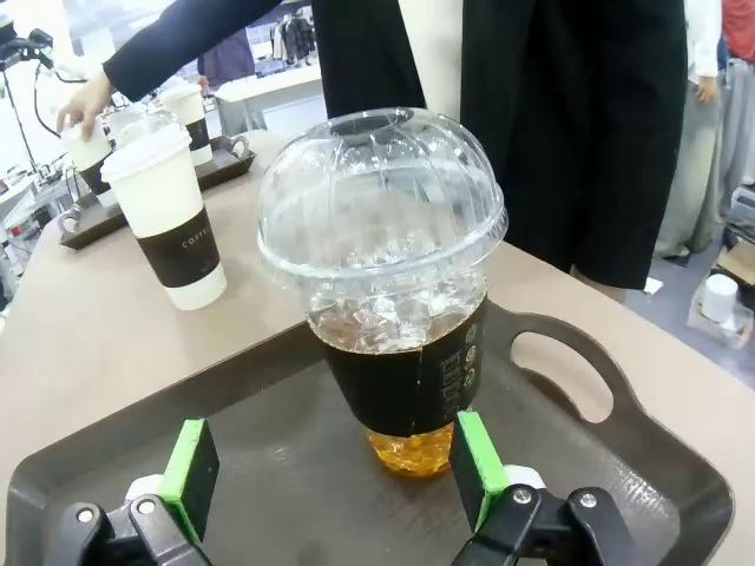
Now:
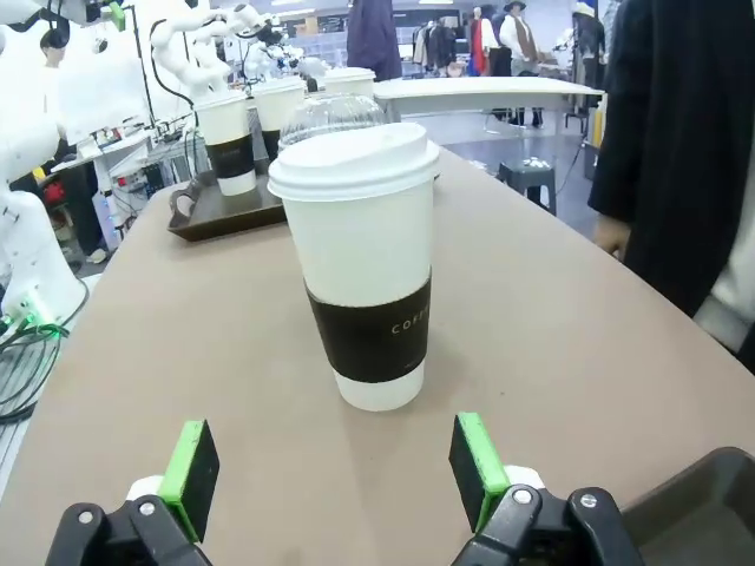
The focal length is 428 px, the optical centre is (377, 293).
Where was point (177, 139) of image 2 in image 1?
[59, 179]
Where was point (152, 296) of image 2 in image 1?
[57, 290]
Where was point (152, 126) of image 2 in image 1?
[34, 171]
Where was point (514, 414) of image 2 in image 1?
[284, 287]
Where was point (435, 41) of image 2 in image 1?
[292, 35]
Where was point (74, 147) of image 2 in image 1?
out of view
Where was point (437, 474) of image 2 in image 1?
[231, 329]
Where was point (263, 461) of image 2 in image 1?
[132, 351]
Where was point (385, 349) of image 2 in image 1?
[186, 258]
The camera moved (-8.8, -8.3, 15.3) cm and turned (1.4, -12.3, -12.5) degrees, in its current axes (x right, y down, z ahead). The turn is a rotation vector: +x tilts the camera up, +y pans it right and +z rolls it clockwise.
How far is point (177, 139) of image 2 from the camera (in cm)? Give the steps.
Match in image 1: (59, 179)
Lens distortion: too large to triangulate
Depth ≈ 218.3 cm
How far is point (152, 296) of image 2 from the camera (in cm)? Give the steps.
Match in image 1: (57, 290)
Lens distortion: too large to triangulate
Depth ≈ 43.4 cm
